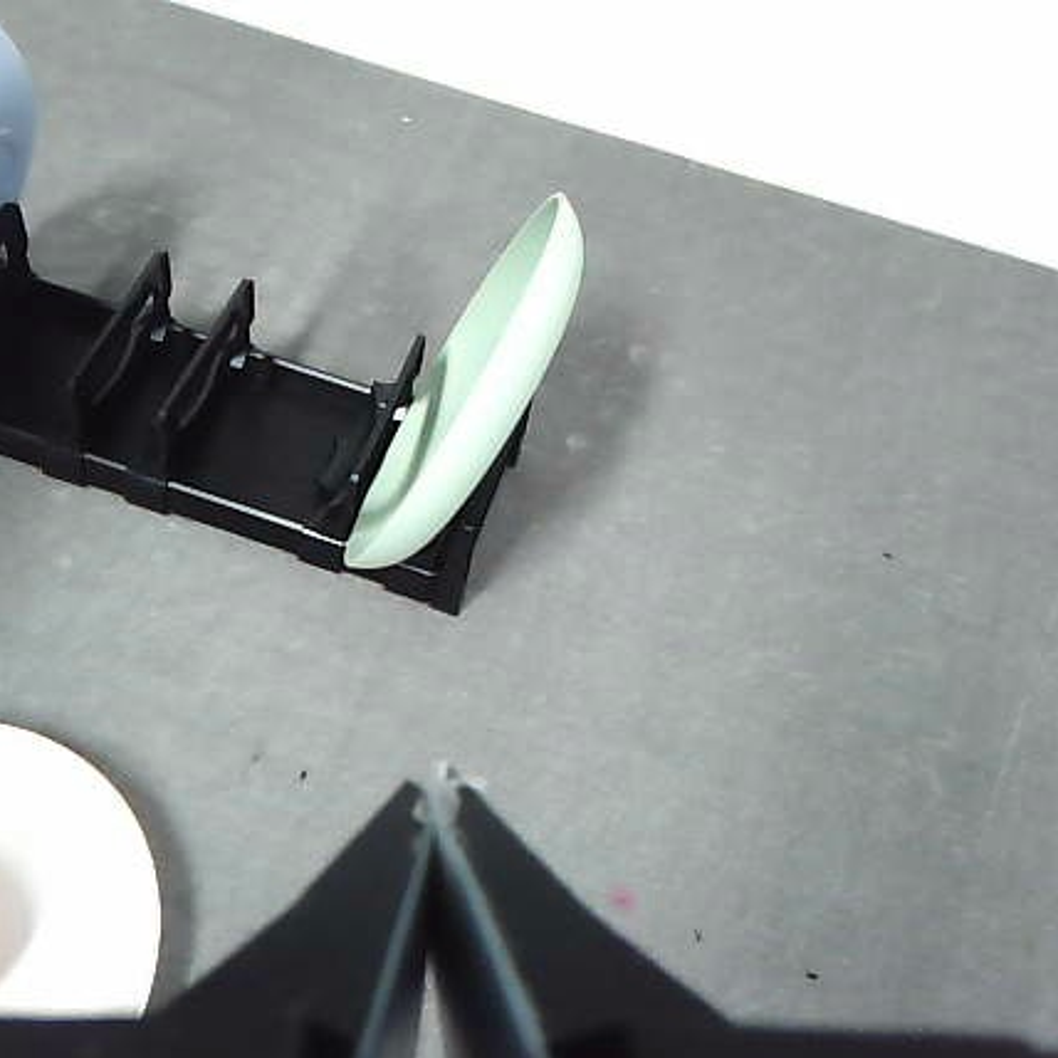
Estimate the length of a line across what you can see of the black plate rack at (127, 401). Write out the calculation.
Real span ≈ 13.0 cm
Opposite edges: (74, 483), (149, 261)
Apparent span = √((149 - 74)² + (483 - 261)²) = 234 px
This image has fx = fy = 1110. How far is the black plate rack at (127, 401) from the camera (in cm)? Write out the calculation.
Depth = focal length × real span / apparent span = 1110 × 13.0 / 234 = 61.7 cm
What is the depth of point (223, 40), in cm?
81.9
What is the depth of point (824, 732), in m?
0.572
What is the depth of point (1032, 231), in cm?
76.2
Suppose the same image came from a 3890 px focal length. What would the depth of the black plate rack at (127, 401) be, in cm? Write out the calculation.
Depth = focal length × real span / apparent span = 3890 × 13.0 / 234 = 216.1 cm
